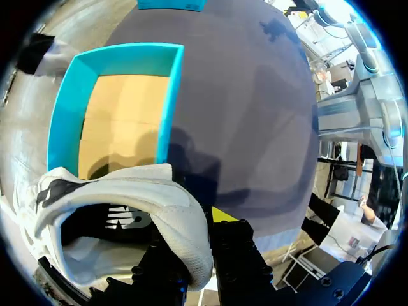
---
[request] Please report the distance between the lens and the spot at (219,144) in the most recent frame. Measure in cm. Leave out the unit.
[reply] 36.8
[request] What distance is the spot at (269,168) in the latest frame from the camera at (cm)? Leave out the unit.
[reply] 40.7
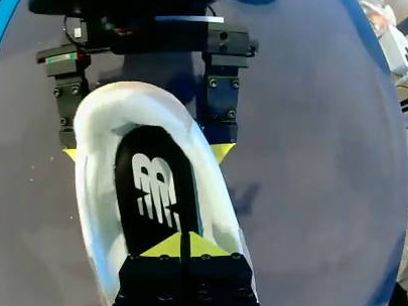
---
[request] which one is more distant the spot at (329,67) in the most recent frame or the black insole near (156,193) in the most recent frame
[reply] spot at (329,67) in the most recent frame
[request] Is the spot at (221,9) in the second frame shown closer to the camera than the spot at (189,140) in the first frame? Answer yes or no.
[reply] Yes.
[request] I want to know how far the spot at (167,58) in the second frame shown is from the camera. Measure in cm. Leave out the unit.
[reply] 20.0
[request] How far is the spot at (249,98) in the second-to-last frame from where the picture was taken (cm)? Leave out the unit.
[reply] 38.1
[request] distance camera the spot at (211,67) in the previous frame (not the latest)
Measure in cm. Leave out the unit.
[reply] 35.3
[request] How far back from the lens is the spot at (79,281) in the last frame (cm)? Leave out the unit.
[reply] 16.2
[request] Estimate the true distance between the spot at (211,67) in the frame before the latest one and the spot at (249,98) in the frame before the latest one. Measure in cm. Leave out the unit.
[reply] 15.6
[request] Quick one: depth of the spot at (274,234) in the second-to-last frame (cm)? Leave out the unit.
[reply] 43.8
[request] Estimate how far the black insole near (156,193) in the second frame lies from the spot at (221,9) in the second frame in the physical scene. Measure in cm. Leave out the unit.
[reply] 22.1
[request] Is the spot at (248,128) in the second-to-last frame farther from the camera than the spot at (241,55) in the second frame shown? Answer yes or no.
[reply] Yes.
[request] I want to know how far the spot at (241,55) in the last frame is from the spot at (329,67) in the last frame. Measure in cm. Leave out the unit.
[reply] 19.1
